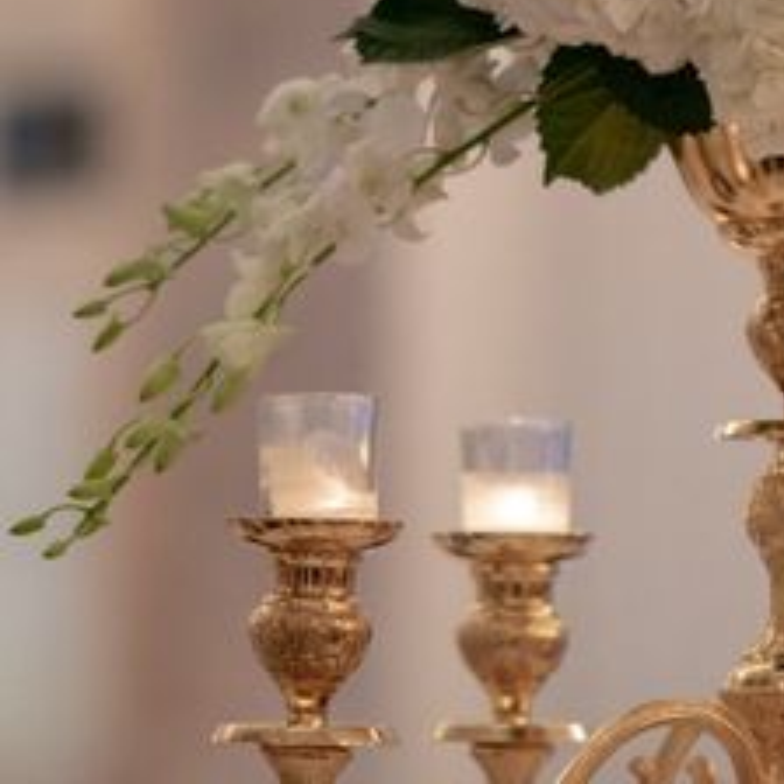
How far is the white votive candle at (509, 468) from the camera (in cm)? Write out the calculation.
Edge pixels: (515, 417), (515, 534)
Physical size ≈ 8.1 cm
Apparent size = 534 - 417 = 117 px
Focal length ≈ 6010 px
Distance = focal length × physical size / apparent size = 6010 × 8.1 / 117 = 416.1 cm
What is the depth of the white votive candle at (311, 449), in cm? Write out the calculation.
Edge pixels: (319, 392), (319, 520)
Physical size ≈ 8.3 cm
Apparent size = 520 - 392 = 128 px
Distance = focal length × physical size / apparent size = 6010 × 8.3 / 128 = 389.7 cm
